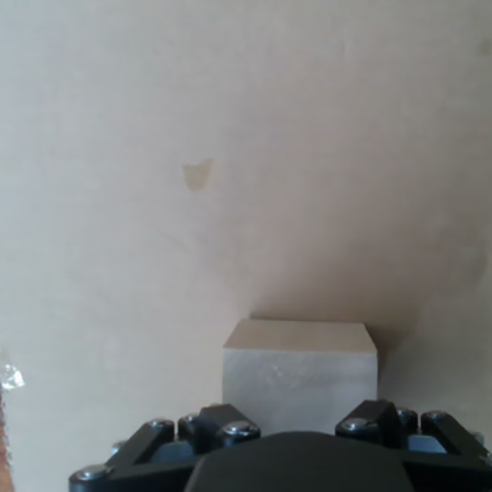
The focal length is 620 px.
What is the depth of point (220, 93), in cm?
26.3
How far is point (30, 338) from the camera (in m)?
0.303
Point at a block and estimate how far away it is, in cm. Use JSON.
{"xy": [299, 364], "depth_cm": 19.6}
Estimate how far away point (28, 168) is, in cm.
27.9
